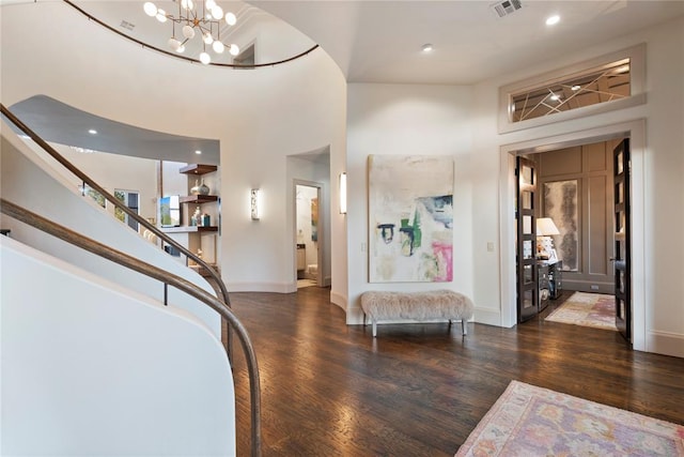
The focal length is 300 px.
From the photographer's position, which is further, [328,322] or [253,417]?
[328,322]

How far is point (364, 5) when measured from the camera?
274 centimetres

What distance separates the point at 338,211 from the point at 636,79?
13.4ft

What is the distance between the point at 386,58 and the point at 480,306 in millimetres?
3510

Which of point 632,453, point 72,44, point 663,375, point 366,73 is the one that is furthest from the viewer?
point 72,44

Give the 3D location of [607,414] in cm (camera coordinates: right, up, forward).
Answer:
(186, -130, 211)

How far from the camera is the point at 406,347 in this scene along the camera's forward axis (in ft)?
11.1

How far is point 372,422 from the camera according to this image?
2061 mm

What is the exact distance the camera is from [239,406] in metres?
2.24

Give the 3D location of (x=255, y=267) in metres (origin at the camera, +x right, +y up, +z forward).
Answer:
(-1.87, -0.84, 6.54)

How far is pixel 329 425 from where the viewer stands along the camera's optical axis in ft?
6.66

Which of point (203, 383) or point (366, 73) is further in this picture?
point (366, 73)

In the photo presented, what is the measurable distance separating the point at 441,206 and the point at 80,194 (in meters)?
3.97

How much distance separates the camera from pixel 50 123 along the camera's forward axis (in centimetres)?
555

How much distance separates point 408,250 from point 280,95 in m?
4.33

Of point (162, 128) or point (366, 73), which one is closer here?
point (366, 73)

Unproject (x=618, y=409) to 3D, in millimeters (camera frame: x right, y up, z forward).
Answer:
(1994, -1304, 2172)

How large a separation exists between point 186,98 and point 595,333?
7.88m

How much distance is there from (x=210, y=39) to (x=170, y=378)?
510 centimetres

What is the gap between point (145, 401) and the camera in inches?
50.1

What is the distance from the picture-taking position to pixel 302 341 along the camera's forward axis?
140 inches

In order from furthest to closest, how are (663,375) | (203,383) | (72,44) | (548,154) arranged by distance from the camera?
(548,154)
(72,44)
(663,375)
(203,383)

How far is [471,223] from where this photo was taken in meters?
4.33
